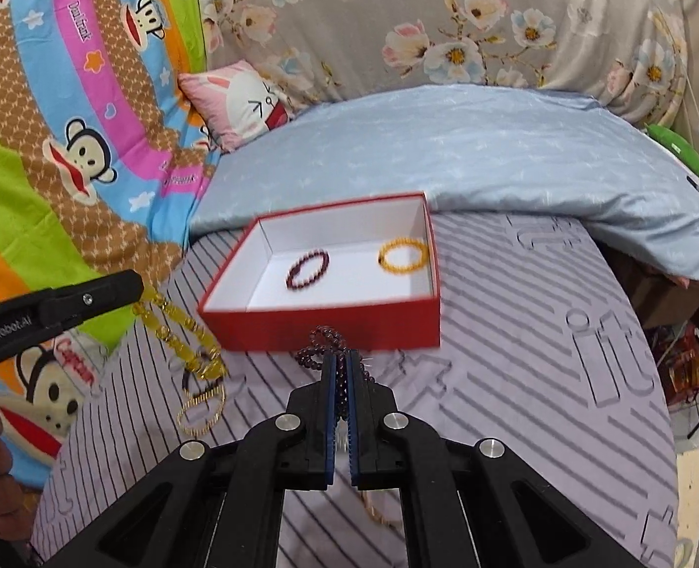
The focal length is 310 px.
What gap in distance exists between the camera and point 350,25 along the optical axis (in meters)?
0.791

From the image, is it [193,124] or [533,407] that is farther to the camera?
[193,124]

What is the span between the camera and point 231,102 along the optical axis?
837 mm

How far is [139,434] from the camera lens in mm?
248

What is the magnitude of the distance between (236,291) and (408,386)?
22.4cm

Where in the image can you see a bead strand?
(321, 344)

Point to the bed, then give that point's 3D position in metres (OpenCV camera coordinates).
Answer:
[515,348], at (0.147, 0.057, 0.242)

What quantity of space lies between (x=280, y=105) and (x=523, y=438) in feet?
4.030

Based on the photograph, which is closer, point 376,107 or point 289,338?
point 289,338

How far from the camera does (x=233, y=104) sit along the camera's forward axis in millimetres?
844

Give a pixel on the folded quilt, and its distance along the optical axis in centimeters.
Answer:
(488, 149), 50.5 centimeters

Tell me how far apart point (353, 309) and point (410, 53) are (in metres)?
1.059

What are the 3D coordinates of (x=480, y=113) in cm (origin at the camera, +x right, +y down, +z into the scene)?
(37.1, -47.8, 71.2)

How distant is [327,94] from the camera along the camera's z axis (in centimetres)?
103.7

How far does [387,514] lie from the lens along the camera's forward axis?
0.170m

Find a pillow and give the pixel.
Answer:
(241, 100)

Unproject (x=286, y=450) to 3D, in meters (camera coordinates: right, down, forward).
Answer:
(-0.016, 0.043, 0.071)

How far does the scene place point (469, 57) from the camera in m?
0.808

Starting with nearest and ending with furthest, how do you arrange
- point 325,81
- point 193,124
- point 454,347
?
point 454,347 < point 193,124 < point 325,81

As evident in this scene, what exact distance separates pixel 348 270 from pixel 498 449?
1.046 ft

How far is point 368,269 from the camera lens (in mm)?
368
